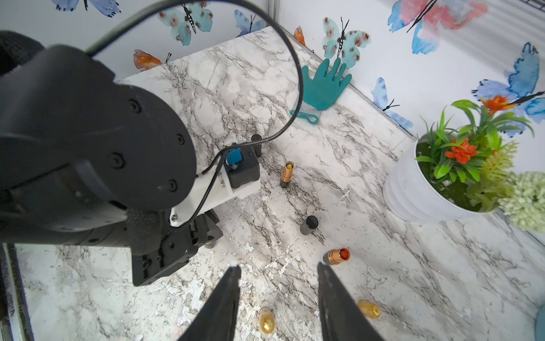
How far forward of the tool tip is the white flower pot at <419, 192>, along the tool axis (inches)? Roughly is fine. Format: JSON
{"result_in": 7}

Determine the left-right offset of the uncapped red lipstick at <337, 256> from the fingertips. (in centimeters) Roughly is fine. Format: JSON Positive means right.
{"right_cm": 9}

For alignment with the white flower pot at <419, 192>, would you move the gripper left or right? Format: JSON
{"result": "right"}

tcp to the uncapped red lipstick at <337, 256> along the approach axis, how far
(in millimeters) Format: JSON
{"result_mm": 123}

